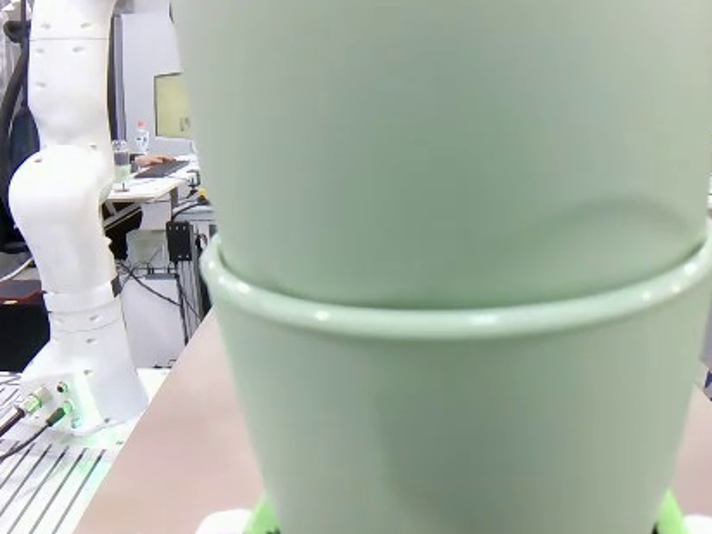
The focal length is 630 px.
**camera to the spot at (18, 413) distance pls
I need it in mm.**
768 millimetres

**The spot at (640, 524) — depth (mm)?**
77 millimetres

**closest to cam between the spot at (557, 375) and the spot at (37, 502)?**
the spot at (557, 375)

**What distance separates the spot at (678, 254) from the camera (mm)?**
63 millimetres

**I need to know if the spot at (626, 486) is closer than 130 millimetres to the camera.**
yep

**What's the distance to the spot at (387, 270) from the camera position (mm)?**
61 millimetres

